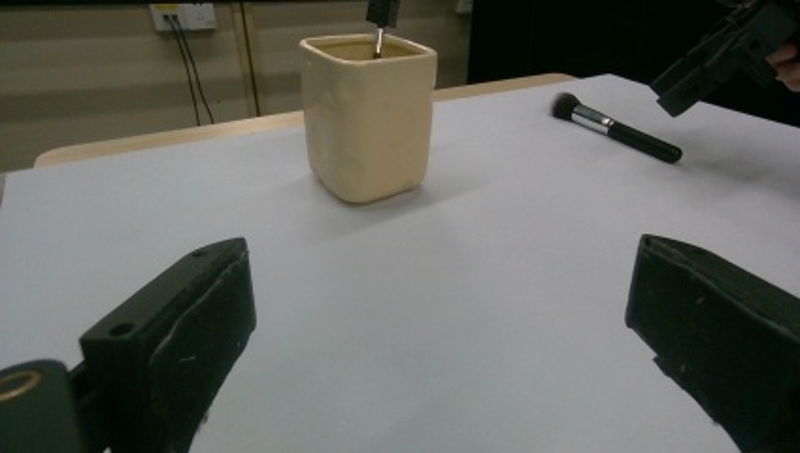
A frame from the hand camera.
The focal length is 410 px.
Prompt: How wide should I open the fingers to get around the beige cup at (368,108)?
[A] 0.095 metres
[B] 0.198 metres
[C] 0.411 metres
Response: [A]

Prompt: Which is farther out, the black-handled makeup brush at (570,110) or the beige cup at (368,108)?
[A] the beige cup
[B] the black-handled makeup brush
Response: [B]

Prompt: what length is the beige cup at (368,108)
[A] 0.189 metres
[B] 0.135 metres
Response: [B]

